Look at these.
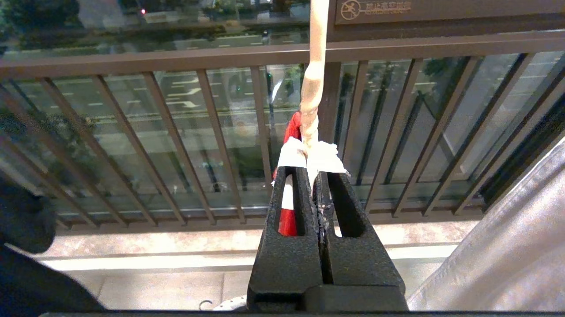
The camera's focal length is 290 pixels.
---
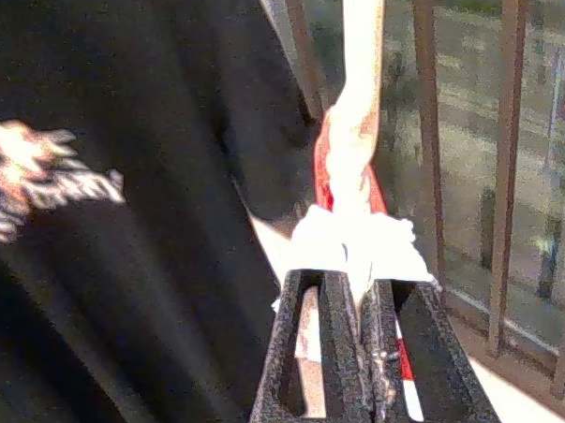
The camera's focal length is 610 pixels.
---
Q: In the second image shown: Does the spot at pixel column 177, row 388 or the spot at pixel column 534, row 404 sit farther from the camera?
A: spot at pixel column 534, row 404
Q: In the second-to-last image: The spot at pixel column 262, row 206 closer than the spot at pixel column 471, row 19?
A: no
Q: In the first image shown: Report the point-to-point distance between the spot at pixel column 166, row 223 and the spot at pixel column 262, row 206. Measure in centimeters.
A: 45.0
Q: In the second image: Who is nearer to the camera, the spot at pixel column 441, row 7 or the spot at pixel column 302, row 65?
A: spot at pixel column 441, row 7
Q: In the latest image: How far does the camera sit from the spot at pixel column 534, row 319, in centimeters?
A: 98.0
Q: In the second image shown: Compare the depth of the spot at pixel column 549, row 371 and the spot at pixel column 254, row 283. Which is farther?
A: spot at pixel column 549, row 371
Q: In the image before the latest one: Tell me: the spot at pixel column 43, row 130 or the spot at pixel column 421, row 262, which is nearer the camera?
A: spot at pixel column 43, row 130
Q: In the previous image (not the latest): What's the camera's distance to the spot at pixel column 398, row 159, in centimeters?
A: 96.3
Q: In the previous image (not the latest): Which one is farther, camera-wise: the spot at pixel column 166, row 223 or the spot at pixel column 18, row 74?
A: spot at pixel column 166, row 223
